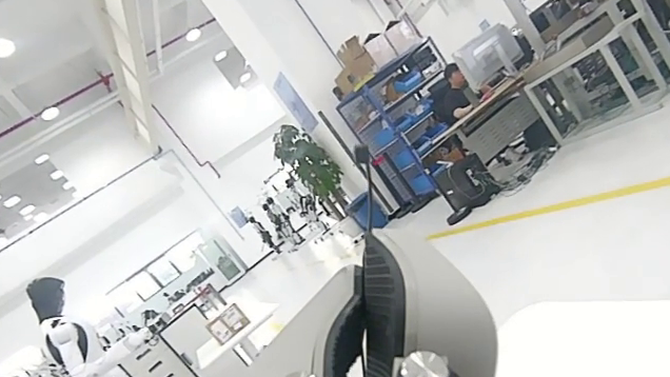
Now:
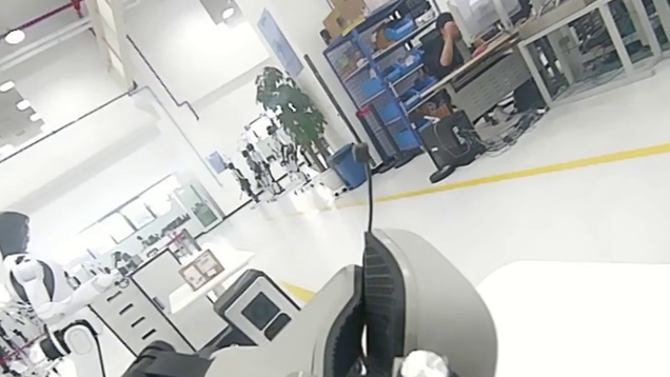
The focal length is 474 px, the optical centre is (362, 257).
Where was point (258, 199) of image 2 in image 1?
[279, 250]
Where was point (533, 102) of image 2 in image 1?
[544, 141]
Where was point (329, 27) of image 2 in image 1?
[340, 85]
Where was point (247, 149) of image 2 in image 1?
[267, 202]
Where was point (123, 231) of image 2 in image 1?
[150, 288]
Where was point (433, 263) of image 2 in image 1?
moved
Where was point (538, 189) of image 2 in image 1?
[556, 225]
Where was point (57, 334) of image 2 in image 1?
out of view
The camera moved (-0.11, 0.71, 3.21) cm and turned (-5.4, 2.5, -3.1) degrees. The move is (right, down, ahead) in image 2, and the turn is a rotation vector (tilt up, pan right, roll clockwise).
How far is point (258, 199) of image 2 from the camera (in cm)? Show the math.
In image 1: (279, 250)
Lens distortion: small
Without the rotation = (279, 250) rotated by (5.4, -2.5, 3.1) degrees = (259, 200)
Disparity in x = 259 - 258 = 1 px, too small to triangulate
Depth ~ 647.2 cm
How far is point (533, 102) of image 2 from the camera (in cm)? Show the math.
In image 1: (544, 141)
Lens distortion: small
Without the rotation = (544, 141) rotated by (5.4, -2.5, 3.1) degrees = (532, 104)
Disparity in y = 104 - 102 = 2 px, too small to triangulate
Depth ~ 425.0 cm
